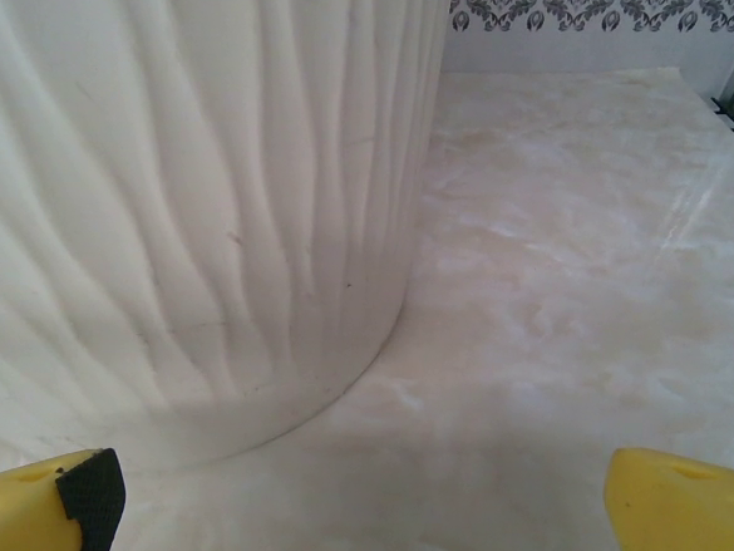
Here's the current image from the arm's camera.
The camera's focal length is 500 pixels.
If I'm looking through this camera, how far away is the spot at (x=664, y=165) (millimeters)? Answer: 328 millimeters
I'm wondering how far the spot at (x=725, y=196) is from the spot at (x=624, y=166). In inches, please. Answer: 2.4 inches
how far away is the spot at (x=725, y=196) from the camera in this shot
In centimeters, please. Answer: 30.2 centimeters
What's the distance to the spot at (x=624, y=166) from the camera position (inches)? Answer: 12.9 inches
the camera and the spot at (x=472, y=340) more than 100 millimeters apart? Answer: Yes
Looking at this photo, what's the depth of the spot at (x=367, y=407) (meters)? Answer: 0.201 meters
